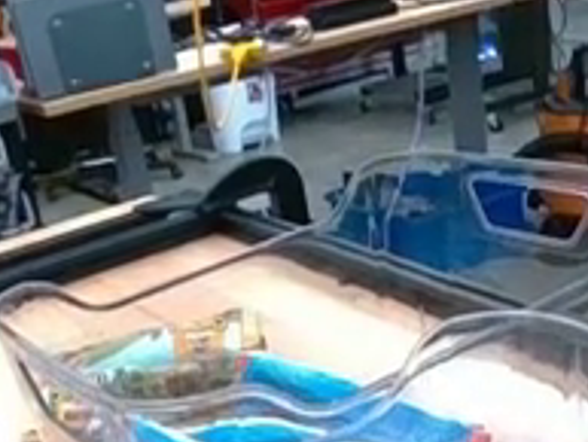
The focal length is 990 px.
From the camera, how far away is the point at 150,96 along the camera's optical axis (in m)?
2.361

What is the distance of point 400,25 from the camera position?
2611mm

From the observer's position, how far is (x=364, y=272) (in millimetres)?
657

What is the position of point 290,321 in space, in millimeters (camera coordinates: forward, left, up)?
(610, 3, -63)

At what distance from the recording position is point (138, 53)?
236.2cm

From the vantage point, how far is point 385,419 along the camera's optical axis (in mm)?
415

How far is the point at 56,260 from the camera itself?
75.3 centimetres

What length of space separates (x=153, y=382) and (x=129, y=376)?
1.4 centimetres

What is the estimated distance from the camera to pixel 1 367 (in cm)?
61.1

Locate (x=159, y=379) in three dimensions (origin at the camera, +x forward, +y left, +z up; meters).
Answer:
(0.516, 0.072, -0.085)

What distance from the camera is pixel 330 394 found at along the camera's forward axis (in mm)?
447

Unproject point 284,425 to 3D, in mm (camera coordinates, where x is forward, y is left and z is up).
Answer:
(420, 4, -88)

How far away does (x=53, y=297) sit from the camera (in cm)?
72.2
